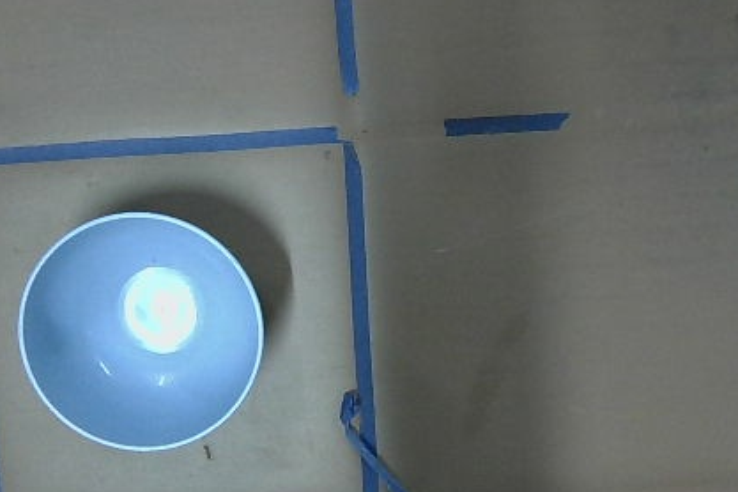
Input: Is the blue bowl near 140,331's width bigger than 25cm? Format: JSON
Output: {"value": false}
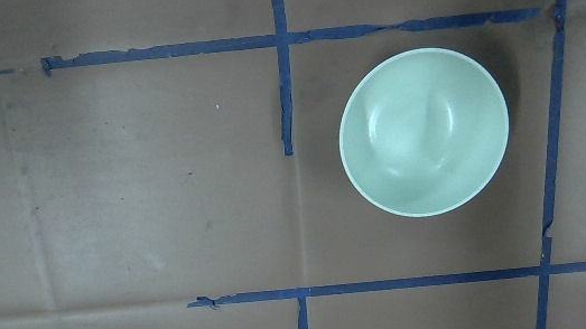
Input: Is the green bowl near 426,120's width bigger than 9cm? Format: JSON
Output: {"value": true}
